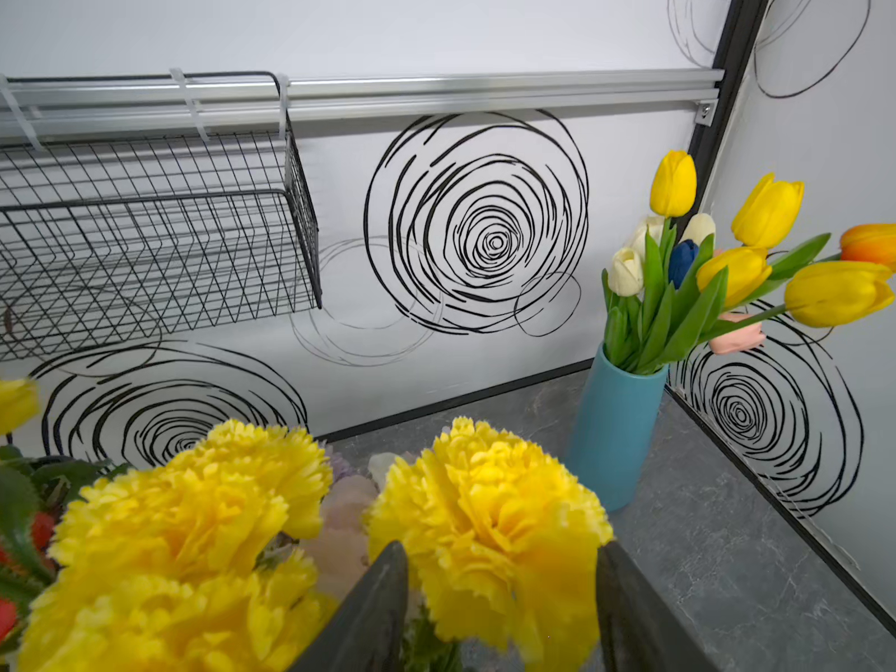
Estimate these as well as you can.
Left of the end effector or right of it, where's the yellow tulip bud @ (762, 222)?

right

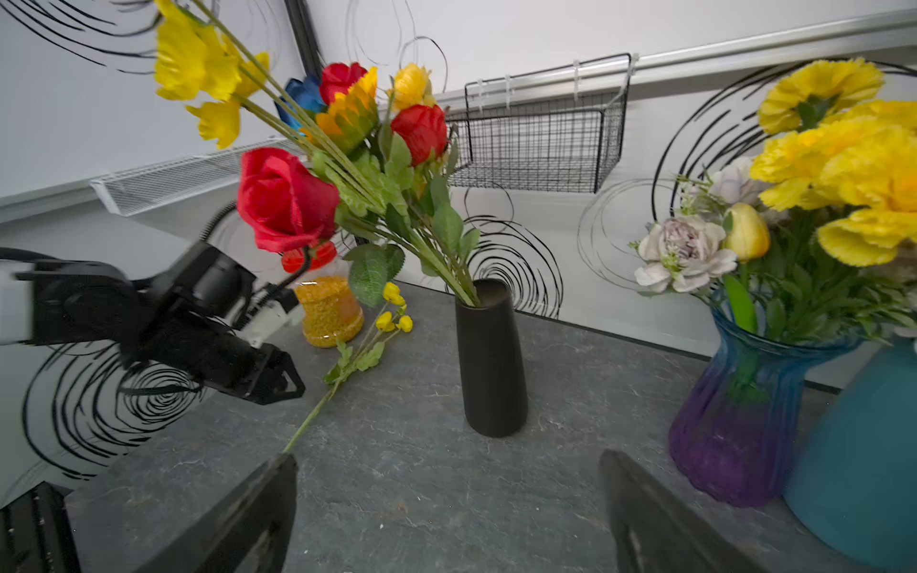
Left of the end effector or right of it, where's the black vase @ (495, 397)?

right

